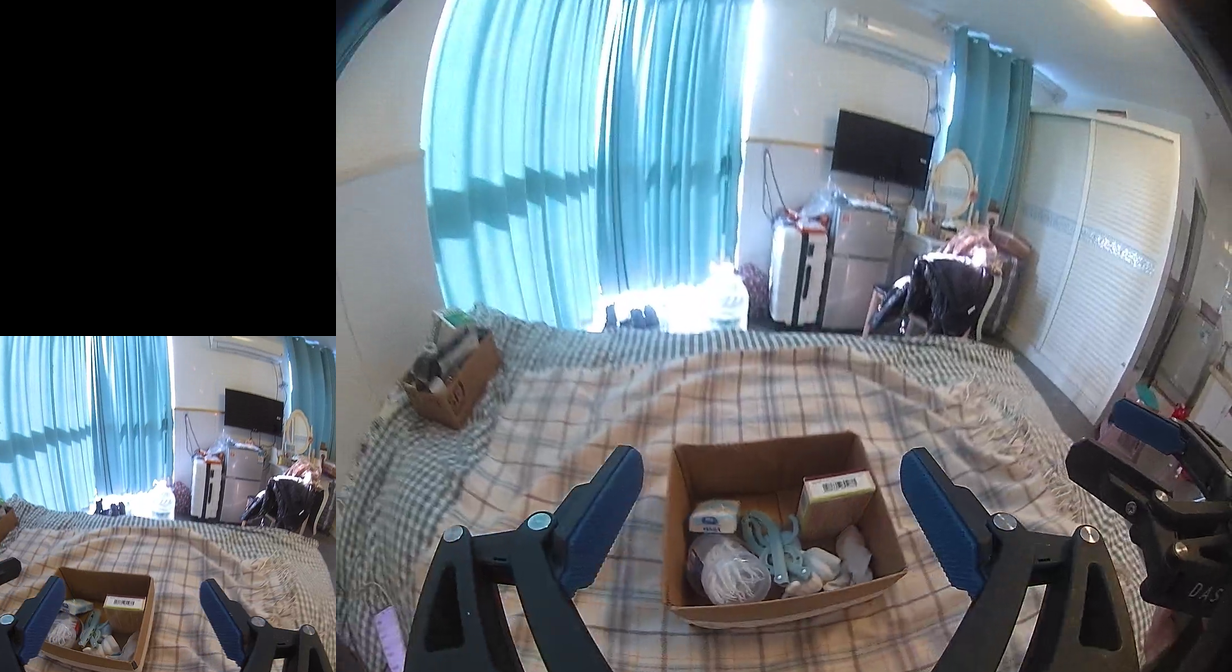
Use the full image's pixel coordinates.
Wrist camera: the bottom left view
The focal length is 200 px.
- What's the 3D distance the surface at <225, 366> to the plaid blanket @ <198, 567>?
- Approx. 239.2 cm.
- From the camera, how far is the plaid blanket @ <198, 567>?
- Approx. 52.9 cm.
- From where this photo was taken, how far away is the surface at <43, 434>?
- Approx. 127.7 cm.
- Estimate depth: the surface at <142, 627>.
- Approx. 27.9 cm.
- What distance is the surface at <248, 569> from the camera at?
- Approx. 49.0 cm.
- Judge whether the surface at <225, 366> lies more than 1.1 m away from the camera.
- Yes.
